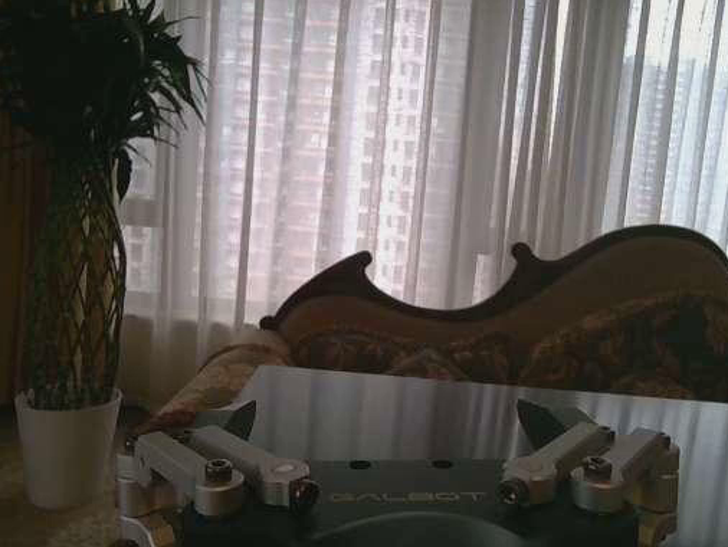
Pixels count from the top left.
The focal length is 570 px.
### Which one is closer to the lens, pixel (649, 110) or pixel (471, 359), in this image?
pixel (471, 359)

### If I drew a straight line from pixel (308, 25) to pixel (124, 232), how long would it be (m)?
1.22 meters

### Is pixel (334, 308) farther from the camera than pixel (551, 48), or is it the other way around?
pixel (551, 48)

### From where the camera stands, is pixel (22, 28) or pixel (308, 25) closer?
pixel (22, 28)

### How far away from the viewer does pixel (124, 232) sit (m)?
2.52 meters

